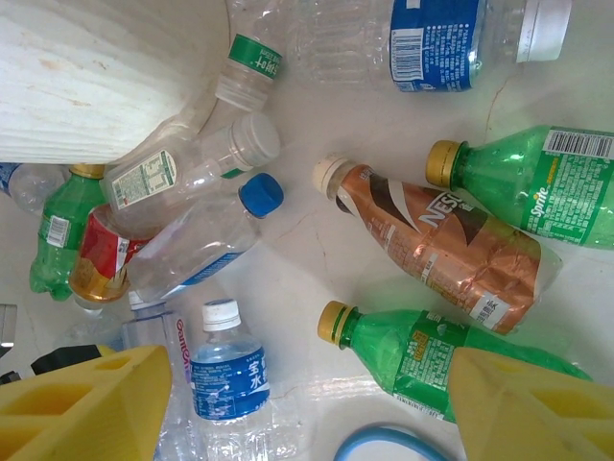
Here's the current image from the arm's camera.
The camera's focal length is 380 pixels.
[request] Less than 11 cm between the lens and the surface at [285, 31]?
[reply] no
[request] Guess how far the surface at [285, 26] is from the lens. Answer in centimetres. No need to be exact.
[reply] 26
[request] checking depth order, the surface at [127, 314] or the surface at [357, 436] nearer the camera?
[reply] surface at [357, 436]
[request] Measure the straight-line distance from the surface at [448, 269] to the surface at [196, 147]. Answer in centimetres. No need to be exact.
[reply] 21
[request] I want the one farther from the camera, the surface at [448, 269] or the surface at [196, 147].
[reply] surface at [196, 147]
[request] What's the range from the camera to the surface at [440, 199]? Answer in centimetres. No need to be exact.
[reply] 22
